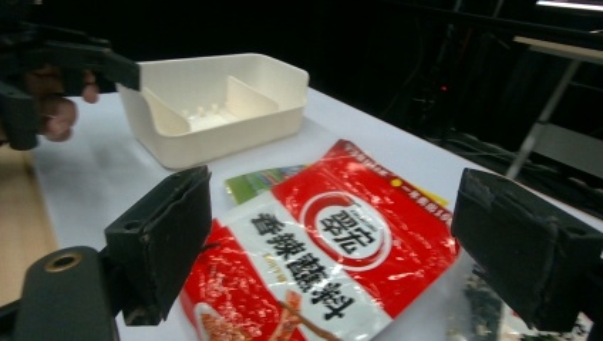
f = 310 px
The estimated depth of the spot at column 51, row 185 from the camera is 31.6cm.
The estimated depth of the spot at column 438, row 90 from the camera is 197.9cm.
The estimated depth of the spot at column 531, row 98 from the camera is 183.0cm.
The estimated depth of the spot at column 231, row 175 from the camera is 36.8cm.
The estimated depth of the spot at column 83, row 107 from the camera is 47.5cm.
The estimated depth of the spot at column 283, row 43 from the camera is 150.2cm.
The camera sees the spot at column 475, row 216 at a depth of 8.2cm.
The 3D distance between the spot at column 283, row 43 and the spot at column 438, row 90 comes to 108.5cm.
